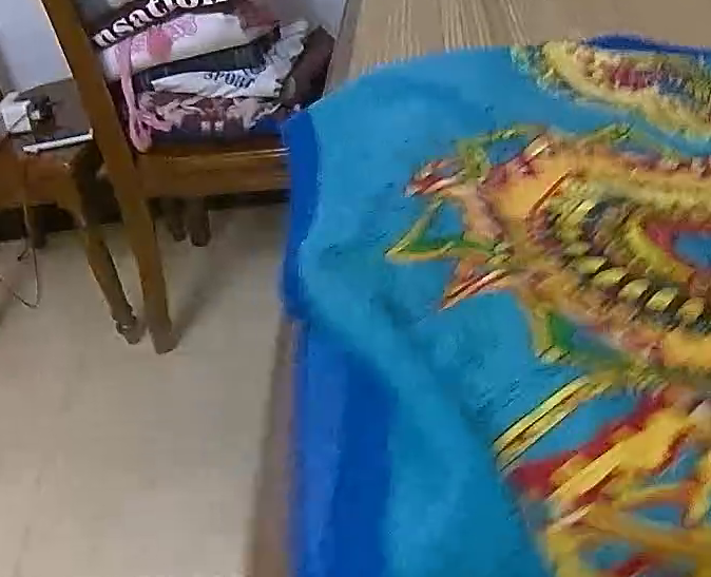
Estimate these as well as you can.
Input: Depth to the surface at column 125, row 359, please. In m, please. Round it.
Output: 1.6 m.
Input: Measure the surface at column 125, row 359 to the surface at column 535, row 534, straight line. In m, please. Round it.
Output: 1.4 m.
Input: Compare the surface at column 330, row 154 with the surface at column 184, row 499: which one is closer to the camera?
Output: The surface at column 330, row 154.
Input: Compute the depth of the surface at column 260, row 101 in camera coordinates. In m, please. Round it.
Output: 1.2 m.
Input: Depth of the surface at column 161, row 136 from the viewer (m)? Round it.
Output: 1.3 m.
